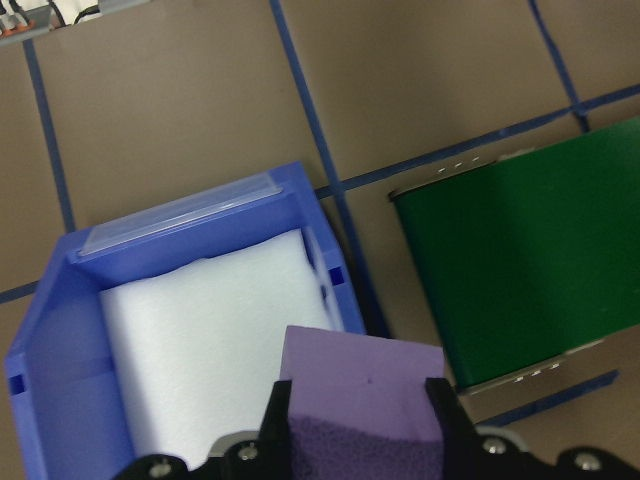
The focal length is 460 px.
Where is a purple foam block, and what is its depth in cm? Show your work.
Position in the image: (396, 435)
Edge pixels: (290, 403), (430, 404)
Apparent size = sqrt((430 - 290)^2 + (404 - 403)^2) = 140 px
Physical size ≈ 4.2 cm
Distance = focal length * physical size / apparent size = 460 * 4.2 / 140 = 13.8 cm
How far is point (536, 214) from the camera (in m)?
0.346
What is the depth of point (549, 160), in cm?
35.2
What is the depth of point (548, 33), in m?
0.446
